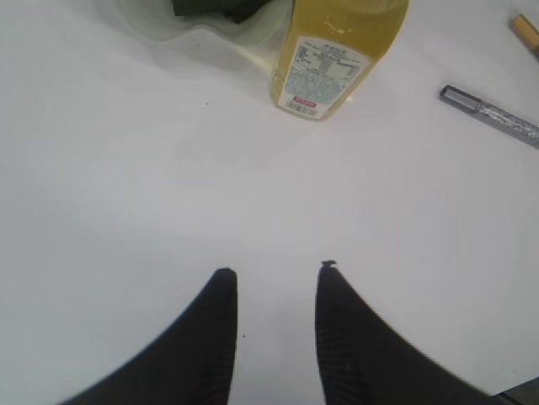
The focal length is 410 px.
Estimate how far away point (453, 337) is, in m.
0.341
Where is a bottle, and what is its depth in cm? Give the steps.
Location: (336, 51)
Edges: (283, 39), (374, 64)
Span in the image = √((374 - 283)² + (64 - 39)²) = 94 px
Real span ≈ 5.6 cm
Distance = focal length · real span / span in the image = 410 · 5.6 / 94 = 24.4 cm
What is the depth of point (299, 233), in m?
0.334
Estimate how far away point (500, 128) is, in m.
0.367
